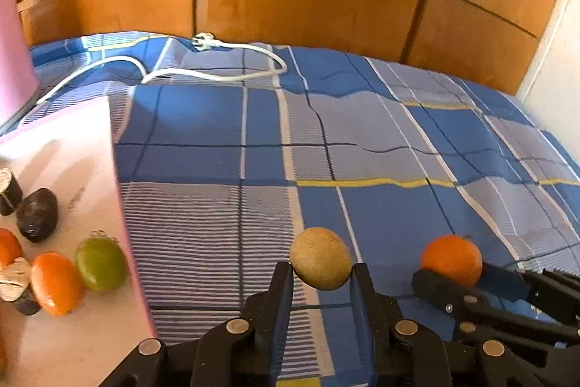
Question: Estimate the yellow-green round fruit seen at [320, 260]'s real width, not how big it looks in the image.
A. 2cm
B. 1cm
Answer: A

Question: Quick one: depth of the yellow-green round fruit seen at [320, 260]?
A. 25cm
B. 17cm
C. 11cm
D. 38cm
Answer: C

Question: Tell me the distance between the camera and the small orange fruit seen at [449, 256].
A. 16cm
B. 35cm
C. 76cm
Answer: A

Question: Measure the straight-line distance from the yellow-green round fruit seen at [320, 260] to the small orange fruit seen at [449, 256].
A. 38cm
B. 24cm
C. 15cm
D. 9cm
Answer: D

